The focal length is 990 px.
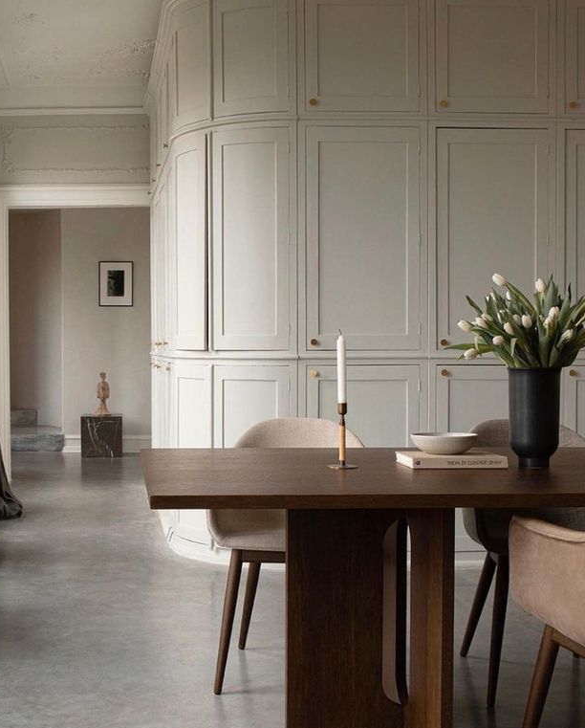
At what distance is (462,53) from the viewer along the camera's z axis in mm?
4611

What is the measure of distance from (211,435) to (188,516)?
1.55 feet

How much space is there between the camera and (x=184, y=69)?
192 inches

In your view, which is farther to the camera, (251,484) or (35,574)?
(35,574)

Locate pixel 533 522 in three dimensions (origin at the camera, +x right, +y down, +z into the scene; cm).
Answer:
(54, 35, 219)

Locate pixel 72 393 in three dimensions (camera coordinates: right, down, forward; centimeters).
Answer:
(-218, 29, 976)

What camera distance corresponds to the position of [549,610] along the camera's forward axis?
2.16m

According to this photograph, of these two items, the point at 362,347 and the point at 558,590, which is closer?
the point at 558,590

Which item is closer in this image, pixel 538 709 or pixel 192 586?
pixel 538 709

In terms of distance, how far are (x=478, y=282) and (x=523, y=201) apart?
43 centimetres

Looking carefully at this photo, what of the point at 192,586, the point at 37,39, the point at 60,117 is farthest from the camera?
the point at 60,117

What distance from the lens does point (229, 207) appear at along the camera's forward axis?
4.68 metres

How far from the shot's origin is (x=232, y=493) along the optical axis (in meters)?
2.07

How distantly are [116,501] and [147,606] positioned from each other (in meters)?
2.66

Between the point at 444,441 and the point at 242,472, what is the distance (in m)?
0.57

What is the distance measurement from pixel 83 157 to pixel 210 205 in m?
2.50

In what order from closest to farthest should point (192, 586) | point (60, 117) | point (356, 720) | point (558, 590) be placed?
point (558, 590) < point (356, 720) < point (192, 586) < point (60, 117)

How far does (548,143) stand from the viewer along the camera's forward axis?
15.2 feet

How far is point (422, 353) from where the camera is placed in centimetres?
462

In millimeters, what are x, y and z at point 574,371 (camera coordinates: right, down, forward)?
(1324, 36, 4668)

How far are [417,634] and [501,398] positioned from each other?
2383 mm

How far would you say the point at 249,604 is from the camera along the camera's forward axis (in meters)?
3.37

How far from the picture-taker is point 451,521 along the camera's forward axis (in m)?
2.30
